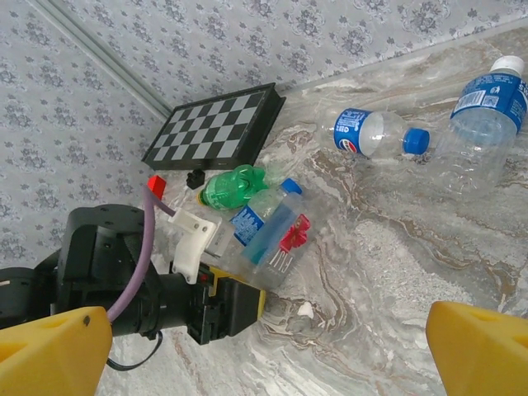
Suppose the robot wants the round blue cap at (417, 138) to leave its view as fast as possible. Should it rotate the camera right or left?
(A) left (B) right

(A)

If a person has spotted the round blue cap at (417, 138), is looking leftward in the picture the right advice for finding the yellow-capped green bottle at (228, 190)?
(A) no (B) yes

(B)

